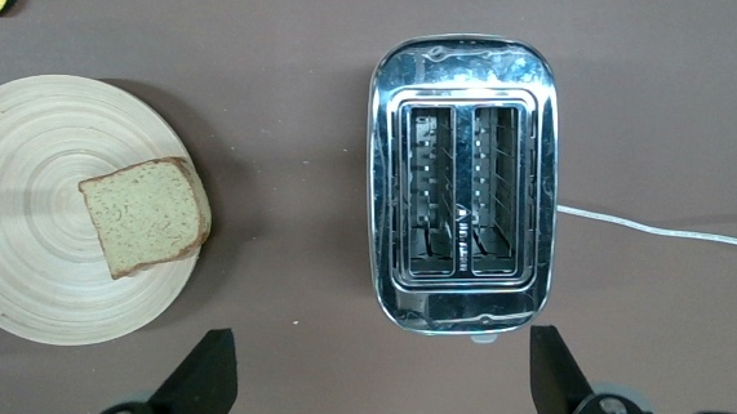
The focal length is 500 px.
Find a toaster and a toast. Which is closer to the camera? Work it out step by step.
Toaster: pixel (466, 186), depth ≈ 40.7 cm
Toast: pixel (145, 216), depth ≈ 54.0 cm
Comparison: 40.7 < 54.0
Answer: toaster
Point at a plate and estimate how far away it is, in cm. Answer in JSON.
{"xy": [53, 267], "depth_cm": 57.5}
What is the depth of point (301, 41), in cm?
56.4
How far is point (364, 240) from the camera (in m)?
0.59
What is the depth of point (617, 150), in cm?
58.1
